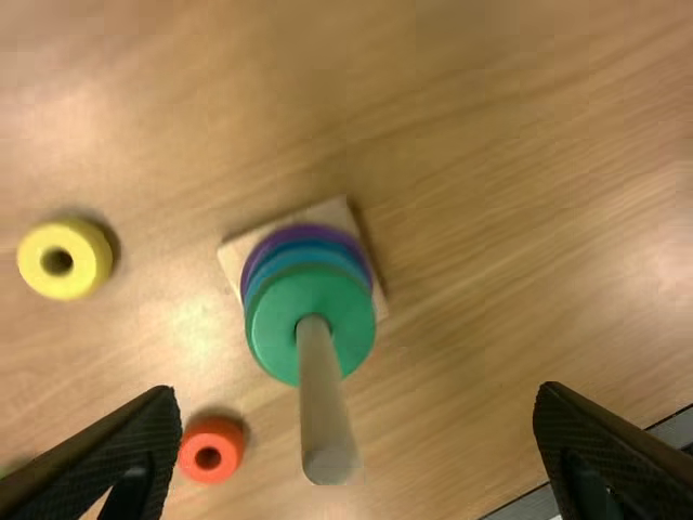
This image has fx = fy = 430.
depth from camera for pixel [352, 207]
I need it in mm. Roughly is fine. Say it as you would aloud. two hundred seventy-eight millimetres
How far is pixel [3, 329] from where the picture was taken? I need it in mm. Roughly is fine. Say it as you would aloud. two hundred sixty-one millimetres
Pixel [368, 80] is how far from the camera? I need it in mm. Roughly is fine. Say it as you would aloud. two hundred sixty-four millimetres
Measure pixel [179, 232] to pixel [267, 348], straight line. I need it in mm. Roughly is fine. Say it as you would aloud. one hundred twenty-two millimetres
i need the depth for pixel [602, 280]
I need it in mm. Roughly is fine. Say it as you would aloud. three hundred fifteen millimetres
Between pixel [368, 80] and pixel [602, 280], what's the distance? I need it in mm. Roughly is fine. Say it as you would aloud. two hundred twenty-five millimetres
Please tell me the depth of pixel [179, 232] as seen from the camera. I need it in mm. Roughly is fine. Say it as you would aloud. two hundred sixty-five millimetres
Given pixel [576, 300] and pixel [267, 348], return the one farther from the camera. pixel [576, 300]
